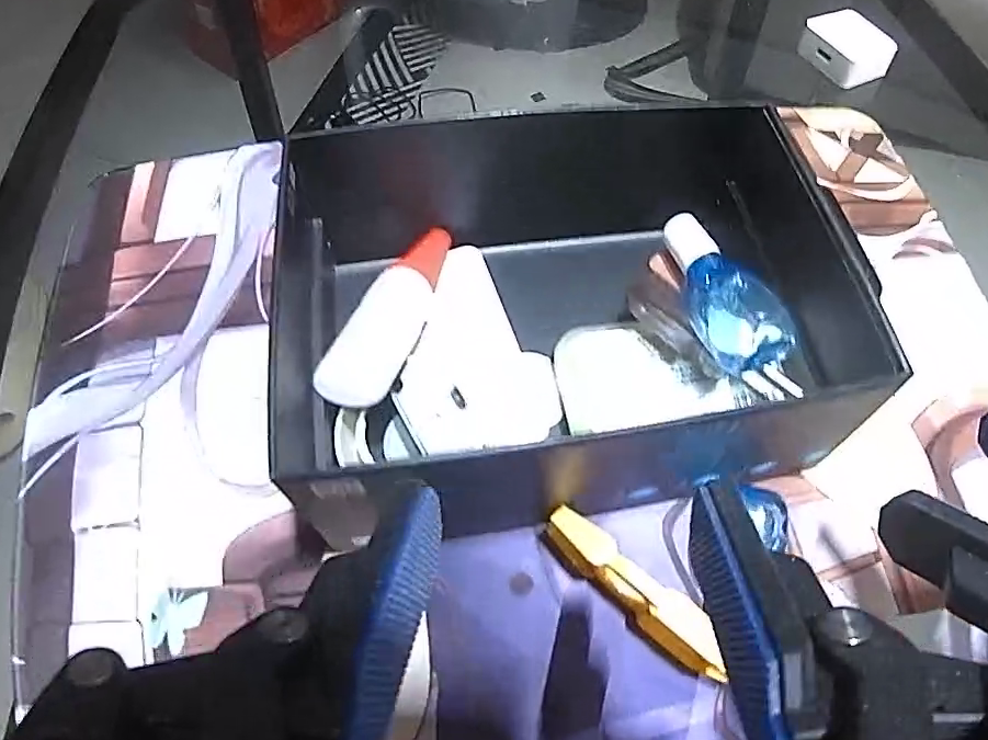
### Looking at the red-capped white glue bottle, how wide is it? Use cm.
2.3

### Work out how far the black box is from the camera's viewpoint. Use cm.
25.7

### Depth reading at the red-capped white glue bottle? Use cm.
19.5

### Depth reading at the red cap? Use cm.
24.1

